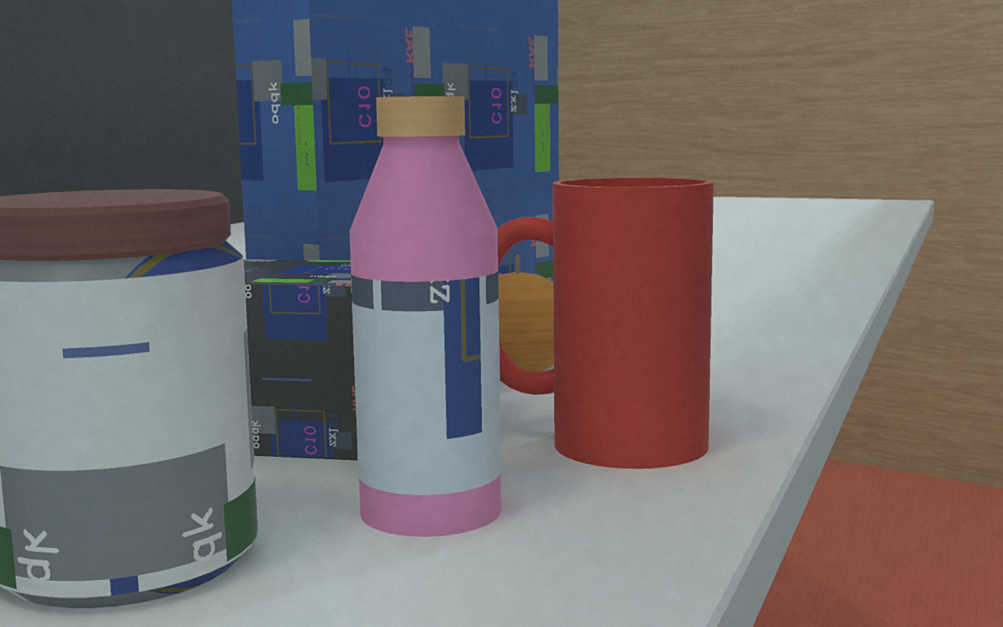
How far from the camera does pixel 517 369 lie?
19.32 inches

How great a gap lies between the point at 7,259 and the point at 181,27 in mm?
1153

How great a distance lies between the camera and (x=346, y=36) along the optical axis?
54.8cm

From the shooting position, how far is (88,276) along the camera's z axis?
314mm

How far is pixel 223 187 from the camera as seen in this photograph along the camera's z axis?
148.8 cm

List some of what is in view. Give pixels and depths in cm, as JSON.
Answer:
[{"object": "jar", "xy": [122, 396], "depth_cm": 32.1}]

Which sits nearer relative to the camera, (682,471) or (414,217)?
(414,217)

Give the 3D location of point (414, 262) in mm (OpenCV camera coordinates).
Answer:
(-29, -17, 371)

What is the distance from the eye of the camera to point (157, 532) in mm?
332

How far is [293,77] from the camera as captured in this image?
0.541 m

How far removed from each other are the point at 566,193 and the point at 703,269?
6.3 cm

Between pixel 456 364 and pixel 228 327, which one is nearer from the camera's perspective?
pixel 228 327

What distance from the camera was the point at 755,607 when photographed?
1.258 ft

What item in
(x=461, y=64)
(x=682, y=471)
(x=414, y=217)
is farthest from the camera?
(x=461, y=64)

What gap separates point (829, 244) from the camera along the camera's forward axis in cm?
119.7

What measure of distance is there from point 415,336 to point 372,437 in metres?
0.041

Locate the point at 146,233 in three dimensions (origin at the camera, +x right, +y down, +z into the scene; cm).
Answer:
(-10.1, -2.3, 32.1)

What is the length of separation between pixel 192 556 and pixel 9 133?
0.947 meters
